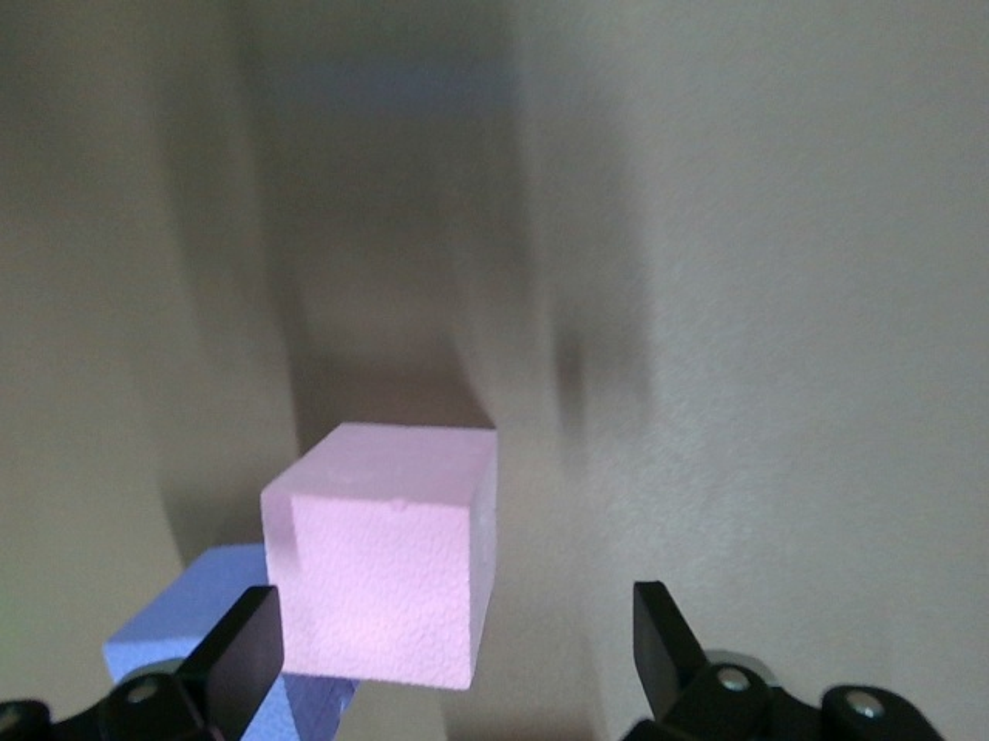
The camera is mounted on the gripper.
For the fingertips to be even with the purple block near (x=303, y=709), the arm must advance 17 mm.
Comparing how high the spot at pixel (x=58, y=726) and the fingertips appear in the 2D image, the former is lower.
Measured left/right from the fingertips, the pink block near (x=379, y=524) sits 21 mm to the left.
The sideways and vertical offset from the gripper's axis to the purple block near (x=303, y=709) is 50 mm to the left and 48 mm down.
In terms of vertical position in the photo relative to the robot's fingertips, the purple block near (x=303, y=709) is further down.
